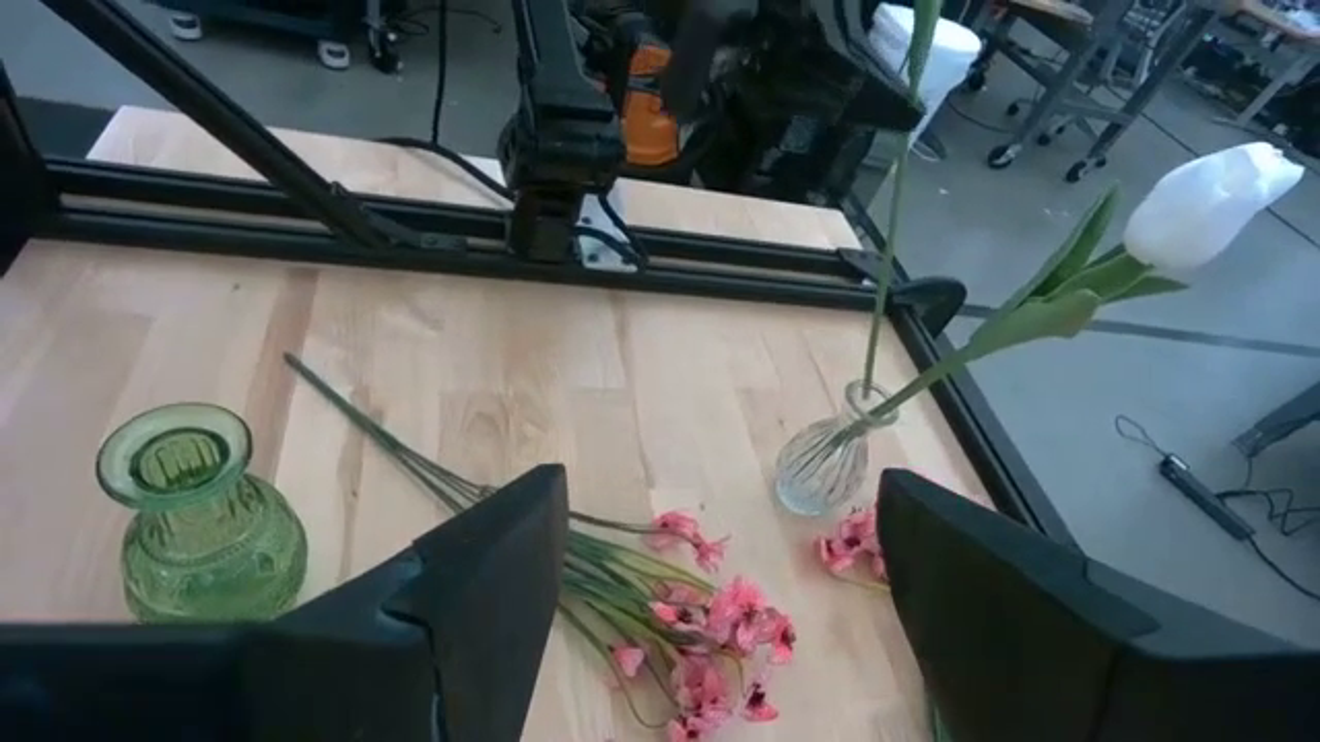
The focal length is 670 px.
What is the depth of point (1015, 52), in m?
3.453
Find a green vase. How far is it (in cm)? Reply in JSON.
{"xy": [213, 559], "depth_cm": 28.2}
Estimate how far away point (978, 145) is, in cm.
355.4
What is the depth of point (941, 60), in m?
2.531
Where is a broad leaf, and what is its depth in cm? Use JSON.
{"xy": [1057, 318], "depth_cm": 29.2}
